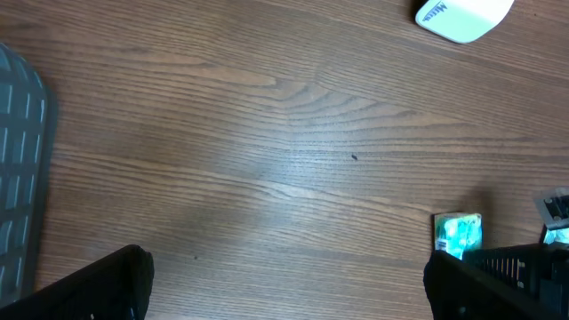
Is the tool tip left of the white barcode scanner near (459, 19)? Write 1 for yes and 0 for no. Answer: 1
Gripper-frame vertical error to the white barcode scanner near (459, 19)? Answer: The up/down move of the end effector in its own frame that lines it up with the white barcode scanner near (459, 19) is 74mm up.
